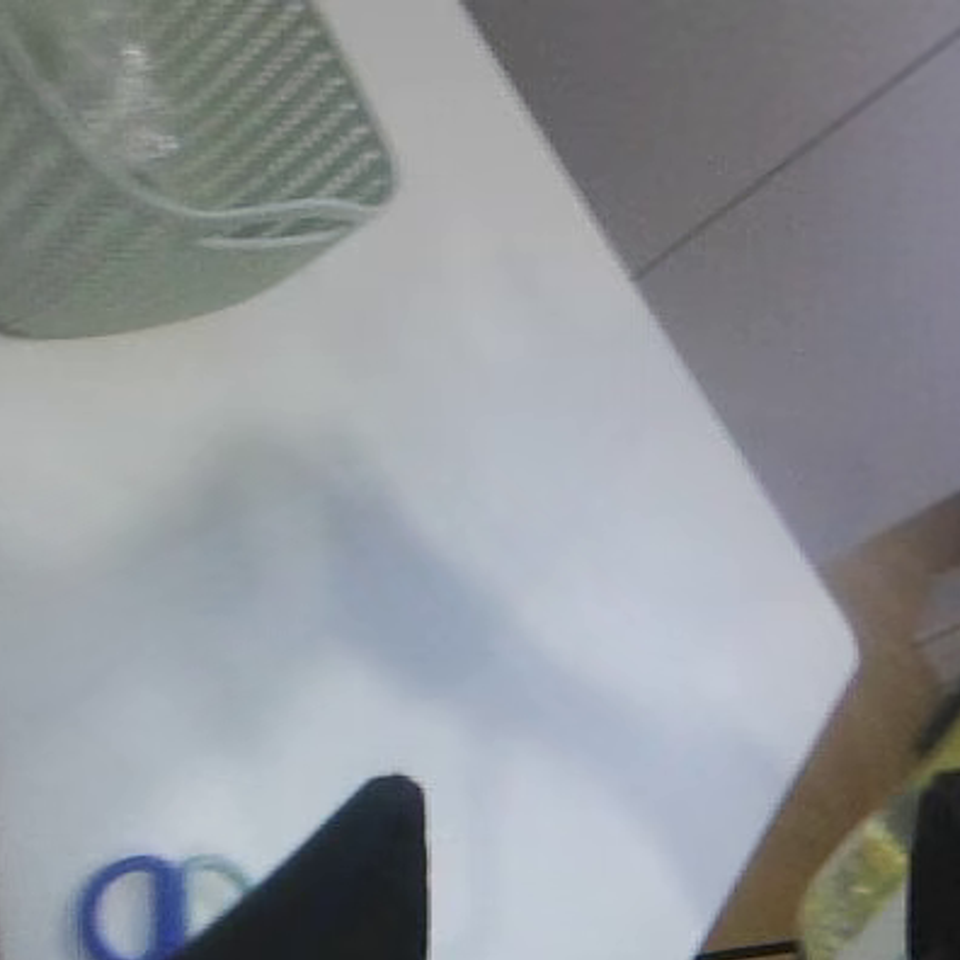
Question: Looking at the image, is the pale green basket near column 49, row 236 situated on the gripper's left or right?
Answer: left

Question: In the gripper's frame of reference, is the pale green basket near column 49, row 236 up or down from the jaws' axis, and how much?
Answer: 0.030 meters up

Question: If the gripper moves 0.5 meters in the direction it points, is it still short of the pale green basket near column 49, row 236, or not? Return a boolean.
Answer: False

